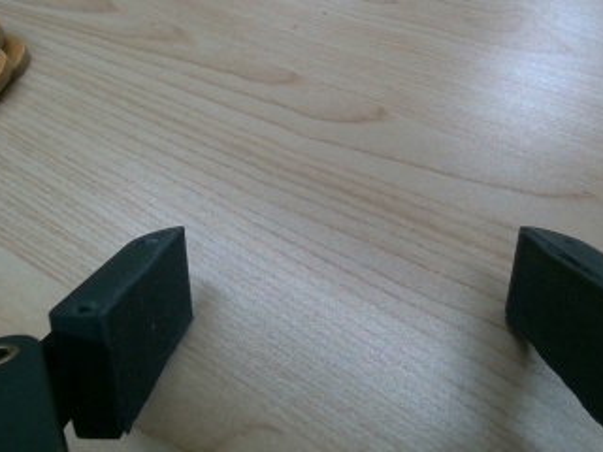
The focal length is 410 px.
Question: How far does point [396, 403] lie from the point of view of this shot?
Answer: 9.1 centimetres

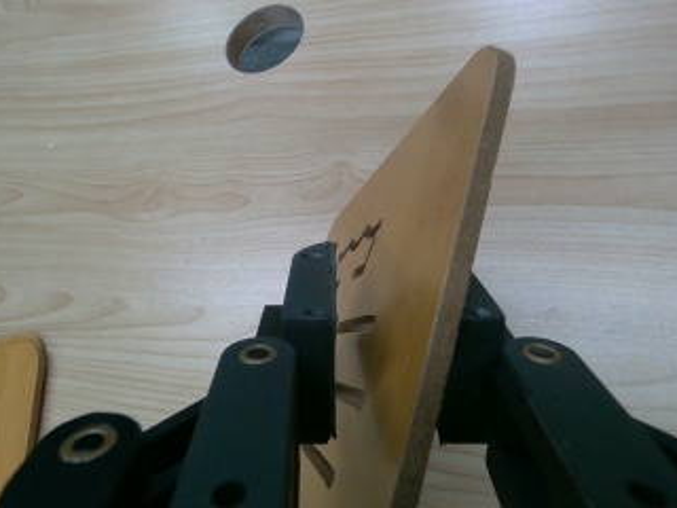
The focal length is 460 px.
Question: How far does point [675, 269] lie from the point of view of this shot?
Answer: 16.5 centimetres

